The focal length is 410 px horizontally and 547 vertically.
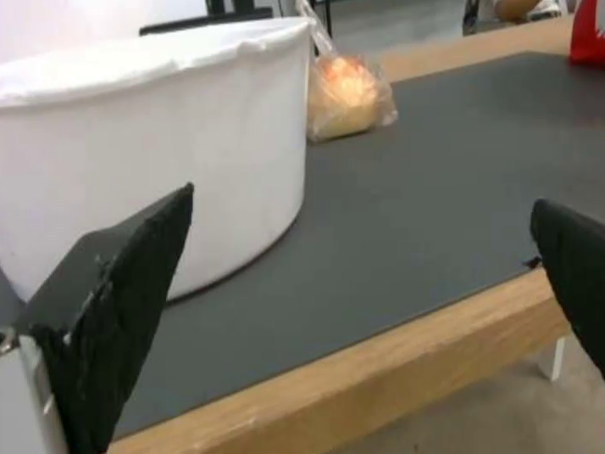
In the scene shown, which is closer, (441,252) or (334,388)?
(334,388)

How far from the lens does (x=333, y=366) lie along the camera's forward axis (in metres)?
0.19

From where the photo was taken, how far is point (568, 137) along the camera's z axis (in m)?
0.33

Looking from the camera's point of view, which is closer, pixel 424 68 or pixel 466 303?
pixel 466 303

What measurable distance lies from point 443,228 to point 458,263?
32 millimetres

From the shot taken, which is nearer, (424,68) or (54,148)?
(54,148)

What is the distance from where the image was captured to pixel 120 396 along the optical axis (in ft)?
0.30

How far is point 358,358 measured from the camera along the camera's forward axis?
189mm

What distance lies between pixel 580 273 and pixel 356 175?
249 mm

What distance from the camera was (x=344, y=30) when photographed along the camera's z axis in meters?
2.98

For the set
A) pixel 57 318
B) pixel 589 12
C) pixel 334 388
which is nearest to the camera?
pixel 57 318

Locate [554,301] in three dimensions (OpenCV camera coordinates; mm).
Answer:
(128, 28, 199)

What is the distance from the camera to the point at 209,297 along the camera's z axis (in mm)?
240

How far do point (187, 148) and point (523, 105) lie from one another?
0.36m

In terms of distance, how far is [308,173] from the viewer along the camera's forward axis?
355 millimetres

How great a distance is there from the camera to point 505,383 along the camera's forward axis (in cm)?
122.5

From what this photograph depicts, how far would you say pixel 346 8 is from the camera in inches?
116.03

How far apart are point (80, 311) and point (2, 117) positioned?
146 millimetres

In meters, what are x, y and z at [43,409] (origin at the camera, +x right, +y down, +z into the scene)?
(-0.042, 0.022, 0.070)

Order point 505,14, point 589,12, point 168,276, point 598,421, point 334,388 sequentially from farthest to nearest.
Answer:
point 505,14, point 598,421, point 589,12, point 334,388, point 168,276

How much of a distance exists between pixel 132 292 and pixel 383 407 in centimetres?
13.0

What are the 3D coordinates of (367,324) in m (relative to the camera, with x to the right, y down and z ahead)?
(0.032, 0.036, 0.202)

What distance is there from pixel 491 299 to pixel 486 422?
110.4 cm
